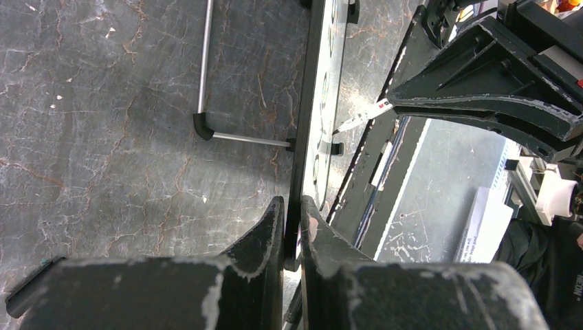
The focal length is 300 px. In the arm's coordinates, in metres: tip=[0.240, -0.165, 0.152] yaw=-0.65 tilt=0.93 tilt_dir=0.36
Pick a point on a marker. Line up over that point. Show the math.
Marker: at (381, 106)
Going straight down, the gripper lands at: (198, 169)
Offset right in the picture ≈ 0.124 m
Offset up in the picture ≈ 0.054 m
Picture right, in the arm's axes = (cos(yaw), sin(yaw)) = (cos(-0.65), sin(-0.65)) = (0.796, -0.605)
Picture up, in the arm's axes = (-sin(yaw), cos(yaw)) = (0.605, 0.796)
Move = offset right × picture right + offset up × picture up = 0.124 × (0.796, -0.605) + 0.054 × (0.605, 0.796) = (0.131, -0.032) m
Target = tip + move = (0.240, -0.165) + (0.131, -0.032) = (0.371, -0.197) m
Length of the move = √(0.131² + (-0.032)²) = 0.135 m
Lined up already (within 0.02 m)? 0.135 ≥ 0.02, so no
